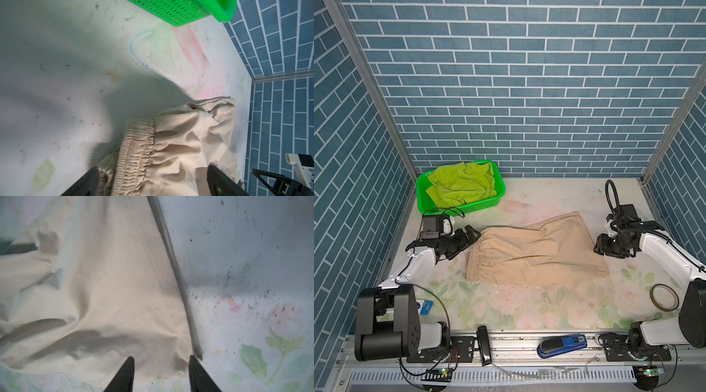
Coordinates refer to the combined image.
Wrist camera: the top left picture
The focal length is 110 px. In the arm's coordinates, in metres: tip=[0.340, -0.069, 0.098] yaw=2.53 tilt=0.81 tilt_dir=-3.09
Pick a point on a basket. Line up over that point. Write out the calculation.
Basket: pixel (178, 12)
Spot straight below the gripper: (128, 153)
Error right in the image ≈ 0.089 m
Error up in the image ≈ 0.194 m
Image right, in the arm's axes = (cos(yaw), sin(yaw)) = (cos(2.53), sin(2.53)) = (-0.819, 0.574)
Image up, in the arm's axes = (-sin(yaw), cos(yaw)) = (-0.574, -0.819)
Move = error right × image right + error up × image up = 0.089 × (-0.819, 0.574) + 0.194 × (-0.574, -0.819) = (-0.184, -0.108) m
New position = tip + move = (0.340, -0.069) + (-0.184, -0.108) = (0.156, -0.177) m
Length of the move = √((-0.184)² + (-0.108)²) = 0.213 m
Lined up before moving (within 0.02 m)? 0.213 ≥ 0.02, so no
